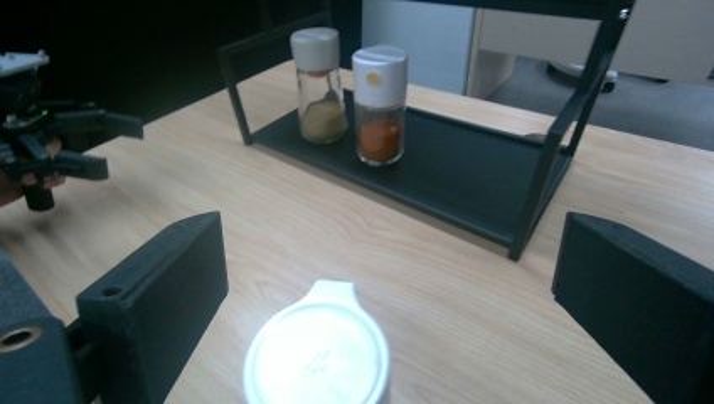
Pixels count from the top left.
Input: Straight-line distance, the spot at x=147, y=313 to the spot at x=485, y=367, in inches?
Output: about 10.4 inches
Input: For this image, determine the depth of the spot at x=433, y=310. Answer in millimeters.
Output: about 307 millimeters
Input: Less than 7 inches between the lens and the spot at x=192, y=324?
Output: yes
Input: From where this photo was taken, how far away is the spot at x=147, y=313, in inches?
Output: about 2.4 inches
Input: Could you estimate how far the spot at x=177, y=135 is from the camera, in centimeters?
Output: about 61.1 centimeters
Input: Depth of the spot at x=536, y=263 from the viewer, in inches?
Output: about 13.2 inches
